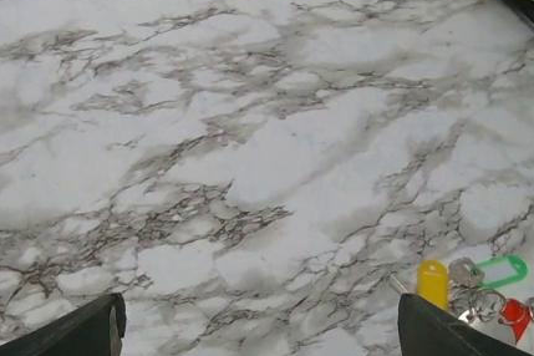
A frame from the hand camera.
[request] Is the silver key at pixel (464, 271) less than 20 cm away from the gripper tips or not? (Y/N)
[reply] N
[request] Should the end effector go left or right so it's aligned with the red tag at pixel (517, 314)?
[reply] For alignment with the red tag at pixel (517, 314), the direction of travel is right.
[request] In gripper-forward terms, how far away is the red tag at pixel (517, 314) from the tips? Measure in cm.
[reply] Along where the gripper points, the separation between its tips and the red tag at pixel (517, 314) is 11.5 cm.
